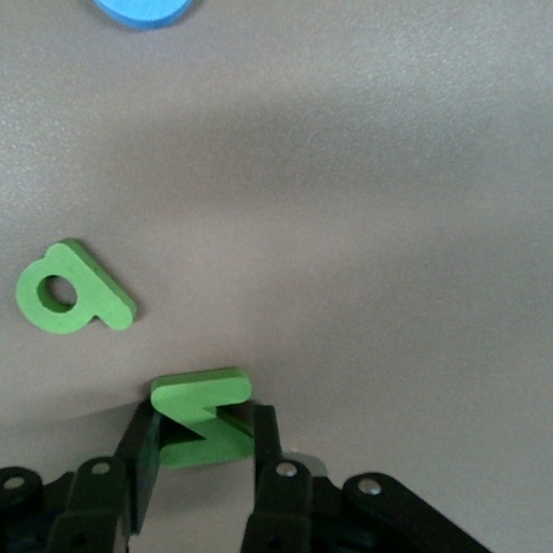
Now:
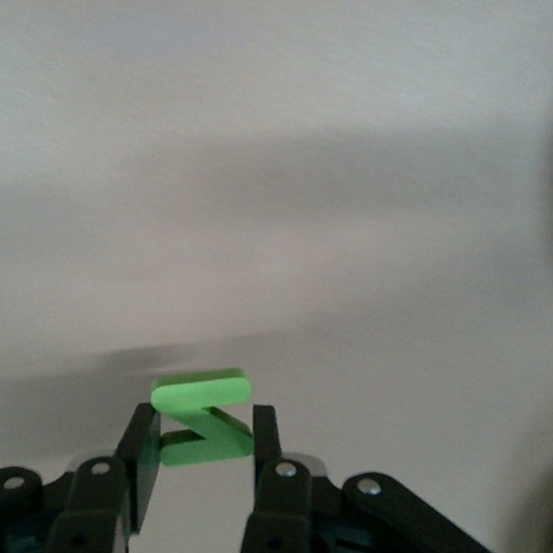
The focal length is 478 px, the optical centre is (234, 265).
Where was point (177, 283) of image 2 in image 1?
[453, 352]
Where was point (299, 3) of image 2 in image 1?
out of view
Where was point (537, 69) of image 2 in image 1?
out of view
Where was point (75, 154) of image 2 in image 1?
[351, 227]
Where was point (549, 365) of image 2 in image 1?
out of view
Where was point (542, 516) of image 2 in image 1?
out of view
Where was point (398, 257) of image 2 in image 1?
out of view
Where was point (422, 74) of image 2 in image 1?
out of view
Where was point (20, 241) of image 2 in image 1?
[291, 328]
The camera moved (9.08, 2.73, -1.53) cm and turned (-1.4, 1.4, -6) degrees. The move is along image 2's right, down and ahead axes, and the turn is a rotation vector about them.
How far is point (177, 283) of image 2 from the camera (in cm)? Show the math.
Same point in image 1: (453, 352)
Lens distortion: small
Without the rotation = (453, 352) rotated by (1.4, -1.4, 6) degrees = (429, 361)
Disparity in x = 429 - 177 = 252 px
Pixels from centre = 429 - 234 = 195 px
Depth = (focal length * move right - pixels from centre * move ahead) / disparity = (478 * 9.08 - 195 * (-1.53)) / 252 = (4340.24 - (-298.35)) / 252 = 4638.59 / 252 = 18.4 cm
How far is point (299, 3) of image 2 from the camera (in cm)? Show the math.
Same point in image 1: out of view, so can't triangulate
Depth by eye: about 16.4 cm
